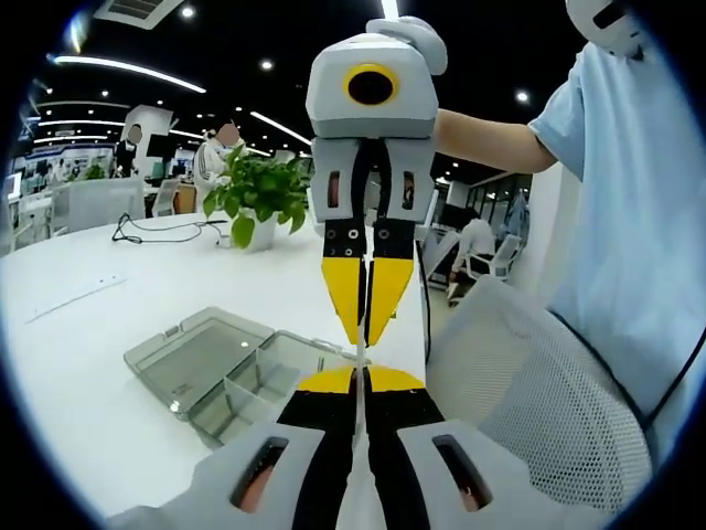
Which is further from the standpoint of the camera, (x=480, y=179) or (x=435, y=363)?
(x=480, y=179)

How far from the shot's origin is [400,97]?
0.323 feet

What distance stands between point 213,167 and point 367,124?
148.3 centimetres

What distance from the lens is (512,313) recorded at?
9.67 inches

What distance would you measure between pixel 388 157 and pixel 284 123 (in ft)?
17.78

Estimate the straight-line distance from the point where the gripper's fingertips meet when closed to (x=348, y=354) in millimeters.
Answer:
132

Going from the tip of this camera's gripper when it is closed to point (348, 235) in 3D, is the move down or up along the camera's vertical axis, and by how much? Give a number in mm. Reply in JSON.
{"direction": "up", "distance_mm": 73}

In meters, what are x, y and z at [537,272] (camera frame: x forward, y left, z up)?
(1.792, -1.764, -0.084)

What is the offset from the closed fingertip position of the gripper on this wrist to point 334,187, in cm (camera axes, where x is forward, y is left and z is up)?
(1.6, 1.8, 10.4)

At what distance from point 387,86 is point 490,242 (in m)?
2.67

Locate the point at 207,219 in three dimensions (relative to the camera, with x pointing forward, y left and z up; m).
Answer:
(0.907, 0.703, 0.207)

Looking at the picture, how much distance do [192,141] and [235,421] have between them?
5.79 meters

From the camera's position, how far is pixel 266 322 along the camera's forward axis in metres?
0.33

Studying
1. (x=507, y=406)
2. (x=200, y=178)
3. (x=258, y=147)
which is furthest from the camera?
(x=258, y=147)

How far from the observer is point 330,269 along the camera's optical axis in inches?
4.64

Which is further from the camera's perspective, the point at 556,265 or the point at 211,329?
the point at 556,265

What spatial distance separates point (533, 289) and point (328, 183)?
241.4 cm

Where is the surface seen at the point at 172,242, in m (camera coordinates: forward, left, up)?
(0.542, 0.569, 0.065)

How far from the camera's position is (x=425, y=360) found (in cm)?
32.6

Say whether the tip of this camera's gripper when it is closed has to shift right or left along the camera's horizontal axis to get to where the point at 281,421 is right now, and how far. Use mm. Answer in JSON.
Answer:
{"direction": "left", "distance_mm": 28}

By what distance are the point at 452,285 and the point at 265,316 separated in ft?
8.91

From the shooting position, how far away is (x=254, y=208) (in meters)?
0.58

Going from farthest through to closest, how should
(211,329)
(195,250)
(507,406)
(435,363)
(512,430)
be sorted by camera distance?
(195,250), (435,363), (211,329), (507,406), (512,430)

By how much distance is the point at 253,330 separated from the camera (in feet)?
0.84

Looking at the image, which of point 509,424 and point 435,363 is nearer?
point 509,424

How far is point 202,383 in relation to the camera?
0.518 feet

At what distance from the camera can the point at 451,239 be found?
1.35 metres
